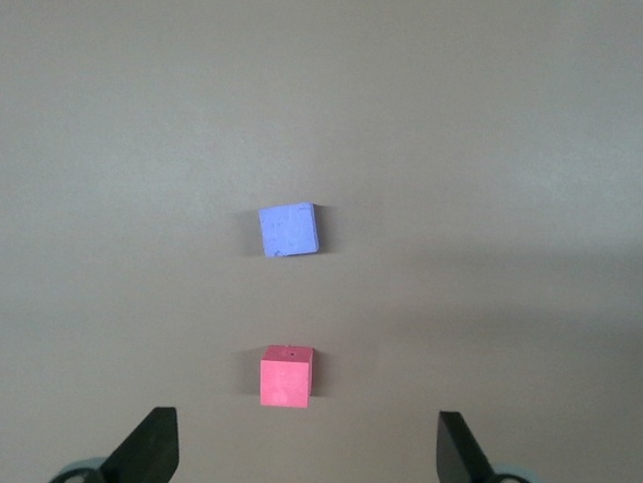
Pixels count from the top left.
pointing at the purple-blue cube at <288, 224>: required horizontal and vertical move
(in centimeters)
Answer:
Left 4.6 centimeters, then up 8.3 centimeters
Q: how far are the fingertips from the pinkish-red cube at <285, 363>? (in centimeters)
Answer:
Roughly 38.7 centimeters
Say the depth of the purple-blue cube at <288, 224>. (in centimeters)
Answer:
Roughly 52.0 centimeters
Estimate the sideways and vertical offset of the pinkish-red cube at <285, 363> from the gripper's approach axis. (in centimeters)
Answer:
Left 5.3 centimeters, then down 8.7 centimeters
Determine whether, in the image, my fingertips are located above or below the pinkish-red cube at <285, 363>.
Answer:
Below
